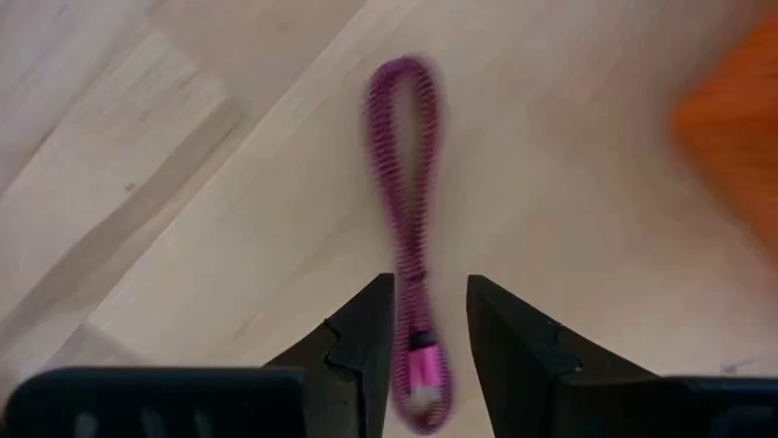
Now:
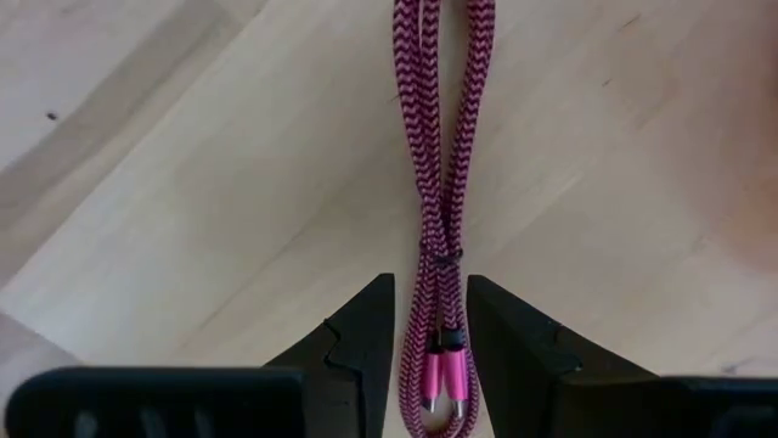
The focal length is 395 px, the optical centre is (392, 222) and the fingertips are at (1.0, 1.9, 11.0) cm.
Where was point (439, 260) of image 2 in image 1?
[415, 277]
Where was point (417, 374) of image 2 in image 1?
[400, 368]
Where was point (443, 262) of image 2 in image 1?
[418, 278]
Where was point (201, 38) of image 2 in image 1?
[229, 131]
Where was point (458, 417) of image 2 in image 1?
[438, 401]
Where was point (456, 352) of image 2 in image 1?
[427, 349]
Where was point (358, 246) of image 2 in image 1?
[354, 267]
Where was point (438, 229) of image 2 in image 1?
[412, 254]
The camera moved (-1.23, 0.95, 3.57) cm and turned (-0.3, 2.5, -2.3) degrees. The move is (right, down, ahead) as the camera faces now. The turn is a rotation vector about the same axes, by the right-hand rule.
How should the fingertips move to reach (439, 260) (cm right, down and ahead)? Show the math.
Match in image 1: (415, 277)
Lens distortion: small
With the camera's turn undone = (415, 277) rotated by (0.3, -2.5, 2.3) degrees = (396, 275)
Parallax in x = 396 - 439 = -43 px
Pixels from centre = 396 - 392 = 4 px
Depth = (focal length * move right - pixels from centre * move ahead) / parallax = (395 * (-1.23) - 4 * 3.57) / (-43) = (-485.85 - 14.28) / (-43) = -500.13 / (-43) = 11.6 cm
Right of the camera = (x - centre x) * depth / focal length = (439 - 392) * 11.6 / 395 = 1.4 cm
Down from the camera = (y - centre y) * depth / focal length = (260 - 222) * 11.6 / 395 = 1.1 cm
From the fingertips = (right, down, depth) - fingertips = (1.4, 1.1, 11.6) - (1.0, 1.9, 11.0) = (0.4, -0.8, 0.6) cm
Between the fingers? maybe
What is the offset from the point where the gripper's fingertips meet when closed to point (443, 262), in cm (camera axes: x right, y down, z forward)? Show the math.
Match in image 1: (418, 278)
Lens distortion: small
With the camera's turn undone = (418, 278) rotated by (0.3, -2.5, 2.3) degrees = (399, 276)
Parallax in x = 399 - 443 = -44 px
Pixels from centre = 399 - 392 = 7 px
Depth = (focal length * move right - pixels from centre * move ahead) / parallax = (395 * (-1.23) - 7 * 3.57) / (-44) = (-485.85 - 24.99) / (-44) = -510.84 / (-44) = 11.6 cm
Right of the camera = (x - centre x) * depth / focal length = (443 - 392) * 11.6 / 395 = 1.5 cm
Down from the camera = (y - centre y) * depth / focal length = (262 - 222) * 11.6 / 395 = 1.2 cm
From the fingertips = (right, down, depth) - fingertips = (1.5, 1.2, 11.6) - (1.0, 1.9, 11.0) = (0.5, -0.7, 0.6) cm
Between the fingers? maybe
